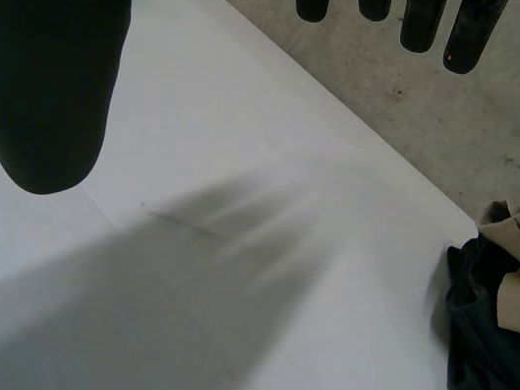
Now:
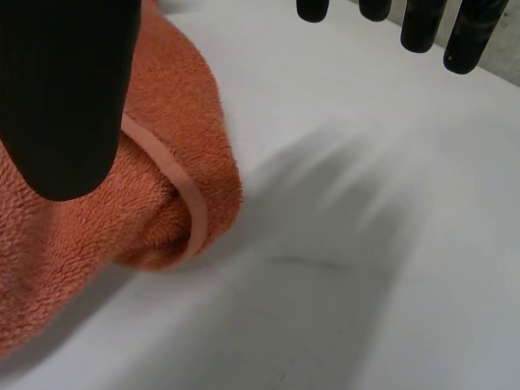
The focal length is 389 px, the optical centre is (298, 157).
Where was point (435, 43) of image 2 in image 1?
[341, 101]
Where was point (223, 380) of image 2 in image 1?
[81, 287]
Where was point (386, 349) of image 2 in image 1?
[231, 300]
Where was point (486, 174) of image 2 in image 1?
[351, 204]
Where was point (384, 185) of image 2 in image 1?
[264, 188]
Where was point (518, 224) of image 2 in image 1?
[366, 245]
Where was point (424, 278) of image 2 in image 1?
[277, 260]
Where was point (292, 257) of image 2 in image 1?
[168, 216]
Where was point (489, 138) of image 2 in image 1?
[362, 181]
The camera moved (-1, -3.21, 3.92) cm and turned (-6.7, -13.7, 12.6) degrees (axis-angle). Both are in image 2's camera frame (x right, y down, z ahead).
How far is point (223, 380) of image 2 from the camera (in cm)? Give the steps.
Match in image 1: (81, 287)
Lens distortion: small
Corrected for the turn = (81, 287) rotated by (6.7, 13.7, -12.6) degrees = (219, 259)
Parallax in y = 259 − 380 = -121 px
Pixels from centre = 259 − 157 = 102 px
Depth = (focal length × move down − pixels from centre × move ahead) ÷ parallax = (389 × (-3.21) − 102 × 3.92) ÷ (-121) = (-1248.69 − 399.84) ÷ (-121) = -1648.53 ÷ (-121) = 13.6 cm
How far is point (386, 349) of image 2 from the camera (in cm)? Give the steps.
Match in image 1: (231, 300)
Lens distortion: small
Corrected for the turn = (231, 300) rotated by (6.7, 13.7, -12.6) degrees = (351, 251)
Parallax in y = 251 − 349 = -98 px
Pixels from centre = 251 − 157 = 94 px
Depth = (focal length × move down − pixels from centre × move ahead) ÷ parallax = (389 × (-3.21) − 94 × 3.92) ÷ (-98) = (-1248.69 − 368.48) ÷ (-98) = -1617.17 ÷ (-98) = 16.5 cm
